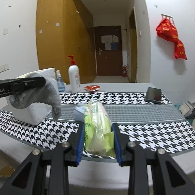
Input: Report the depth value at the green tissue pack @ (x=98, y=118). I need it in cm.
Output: 11.9 centimeters
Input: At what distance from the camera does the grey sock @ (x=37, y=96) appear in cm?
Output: 16.7 centimeters
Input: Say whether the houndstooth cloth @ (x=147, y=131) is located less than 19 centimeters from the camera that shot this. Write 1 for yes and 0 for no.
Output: 0
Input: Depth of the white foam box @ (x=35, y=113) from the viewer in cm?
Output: 28.0 centimeters
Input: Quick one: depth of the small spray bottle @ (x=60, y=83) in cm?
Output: 55.7 centimeters
